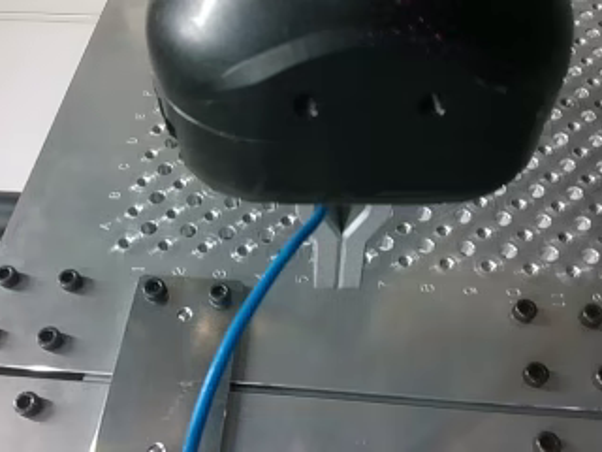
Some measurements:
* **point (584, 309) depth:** 0.262 m
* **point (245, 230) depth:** 0.293 m
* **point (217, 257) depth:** 0.283 m
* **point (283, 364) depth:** 0.250 m
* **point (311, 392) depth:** 0.245 m
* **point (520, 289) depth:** 0.274 m
